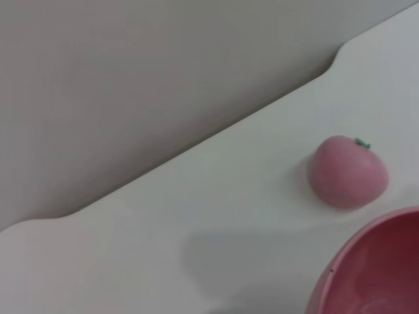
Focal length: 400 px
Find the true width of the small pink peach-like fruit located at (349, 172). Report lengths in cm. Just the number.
6.2

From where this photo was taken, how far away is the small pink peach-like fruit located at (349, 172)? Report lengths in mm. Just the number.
327

